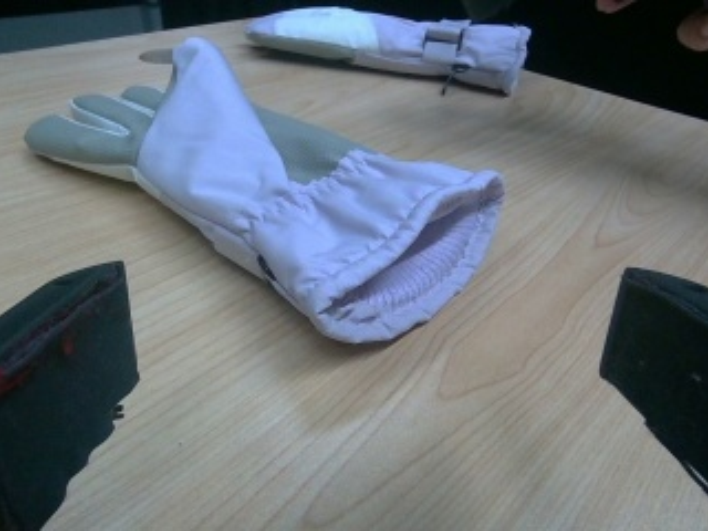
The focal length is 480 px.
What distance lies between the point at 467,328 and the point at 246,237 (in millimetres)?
90

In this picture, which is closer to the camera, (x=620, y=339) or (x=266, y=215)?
(x=620, y=339)

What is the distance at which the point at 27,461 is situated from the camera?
0.189 feet

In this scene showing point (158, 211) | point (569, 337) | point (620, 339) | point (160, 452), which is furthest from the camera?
point (158, 211)

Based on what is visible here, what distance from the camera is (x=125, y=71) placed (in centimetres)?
38.7

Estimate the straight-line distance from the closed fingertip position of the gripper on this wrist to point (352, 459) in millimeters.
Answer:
54

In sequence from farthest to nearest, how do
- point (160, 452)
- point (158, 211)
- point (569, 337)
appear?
point (158, 211), point (569, 337), point (160, 452)

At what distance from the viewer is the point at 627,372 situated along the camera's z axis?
0.086m

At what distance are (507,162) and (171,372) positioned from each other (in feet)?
0.773

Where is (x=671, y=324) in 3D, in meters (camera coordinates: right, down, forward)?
(0.049, 0.009, 0.076)

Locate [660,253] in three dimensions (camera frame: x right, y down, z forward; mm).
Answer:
(145, -6, 237)

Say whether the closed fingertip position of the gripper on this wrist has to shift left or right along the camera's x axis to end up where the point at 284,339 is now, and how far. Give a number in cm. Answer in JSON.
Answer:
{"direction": "left", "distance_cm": 2.7}

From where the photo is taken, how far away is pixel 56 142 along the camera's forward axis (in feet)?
0.793

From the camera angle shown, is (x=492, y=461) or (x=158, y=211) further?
(x=158, y=211)

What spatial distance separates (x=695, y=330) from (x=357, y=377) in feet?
0.347

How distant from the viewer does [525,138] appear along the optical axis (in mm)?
335

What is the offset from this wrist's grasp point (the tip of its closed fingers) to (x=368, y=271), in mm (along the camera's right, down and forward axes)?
(2, -6, 39)

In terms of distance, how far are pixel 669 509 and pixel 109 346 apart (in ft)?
0.492

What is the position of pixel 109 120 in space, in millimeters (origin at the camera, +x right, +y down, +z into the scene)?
(-131, -78, 248)

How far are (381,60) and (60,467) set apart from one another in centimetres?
40.4

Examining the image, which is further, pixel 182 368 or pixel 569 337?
pixel 569 337

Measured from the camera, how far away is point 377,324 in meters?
0.166

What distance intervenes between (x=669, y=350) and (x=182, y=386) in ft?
0.427

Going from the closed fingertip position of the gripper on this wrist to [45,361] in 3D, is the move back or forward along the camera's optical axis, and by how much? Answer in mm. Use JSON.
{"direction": "back", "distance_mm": 54}

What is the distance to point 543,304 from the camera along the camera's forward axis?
20.1 centimetres

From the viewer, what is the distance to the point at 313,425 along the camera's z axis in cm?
14.5

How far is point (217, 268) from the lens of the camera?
199mm
